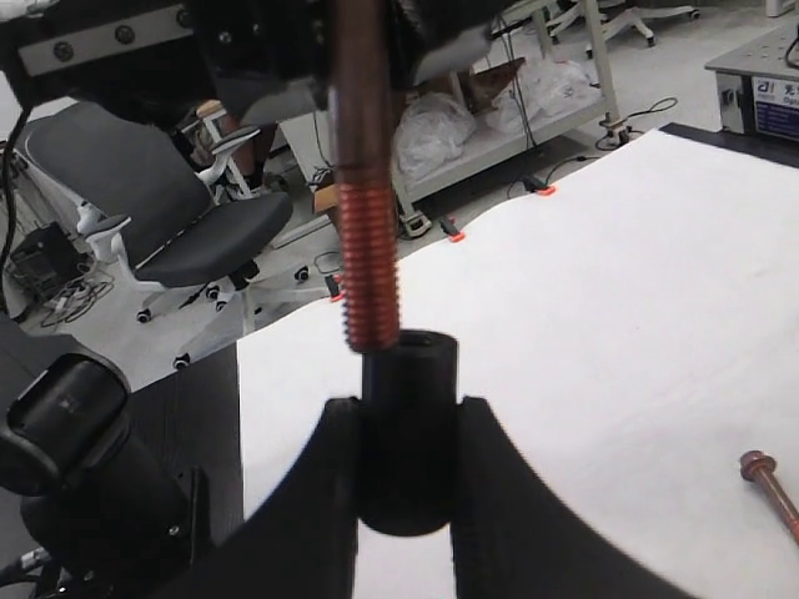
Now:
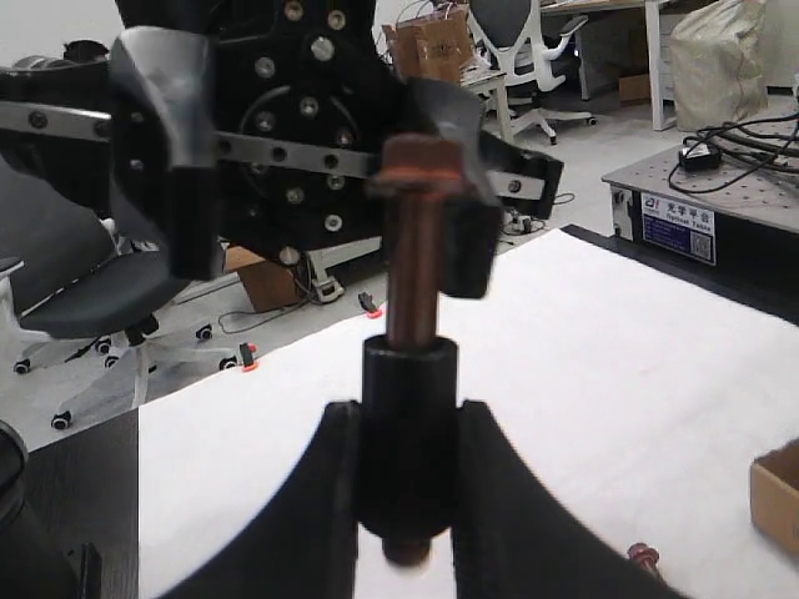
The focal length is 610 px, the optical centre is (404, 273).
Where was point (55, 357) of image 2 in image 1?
[171, 305]
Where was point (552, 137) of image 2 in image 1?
[649, 38]
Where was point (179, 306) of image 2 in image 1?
[277, 251]
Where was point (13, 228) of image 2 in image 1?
[118, 187]
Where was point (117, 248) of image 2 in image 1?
[215, 200]
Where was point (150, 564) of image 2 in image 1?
[252, 483]
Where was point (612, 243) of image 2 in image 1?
[719, 139]
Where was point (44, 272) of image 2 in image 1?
[151, 226]
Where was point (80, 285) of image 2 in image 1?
[185, 236]
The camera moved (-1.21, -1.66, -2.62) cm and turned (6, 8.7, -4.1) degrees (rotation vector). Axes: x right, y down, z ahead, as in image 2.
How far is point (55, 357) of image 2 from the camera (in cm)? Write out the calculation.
Same point in image 1: (171, 305)
Lens distortion: small
Without the rotation = (171, 305) rotated by (-6, -8.7, 4.1) degrees = (50, 353)
Disparity in x = 50 − 55 = -5 px, too small to triangulate
Estimated depth ≈ 255.5 cm
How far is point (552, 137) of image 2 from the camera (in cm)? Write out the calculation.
Same point in image 1: (649, 38)
Lens distortion: small
Without the rotation = (649, 38) rotated by (-6, -8.7, 4.1) degrees = (554, 131)
Disparity in y = 131 − 137 = -6 px, too small to triangulate
Estimated depth ≈ 367.9 cm
